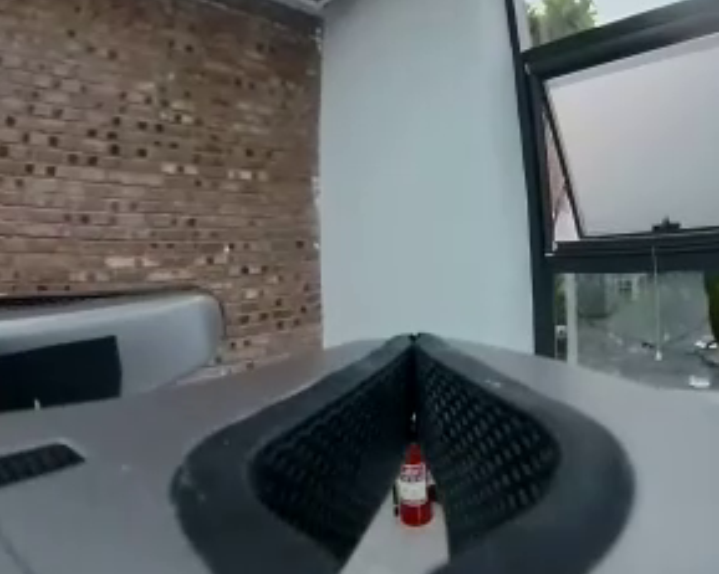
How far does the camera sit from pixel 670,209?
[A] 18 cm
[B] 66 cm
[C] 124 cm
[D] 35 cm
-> [C]
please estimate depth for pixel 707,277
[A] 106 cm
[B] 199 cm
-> [A]
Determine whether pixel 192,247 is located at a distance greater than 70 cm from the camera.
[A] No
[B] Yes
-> [B]
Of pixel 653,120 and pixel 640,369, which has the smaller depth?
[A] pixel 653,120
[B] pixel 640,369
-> [A]
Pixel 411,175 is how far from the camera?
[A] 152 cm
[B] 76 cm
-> [A]
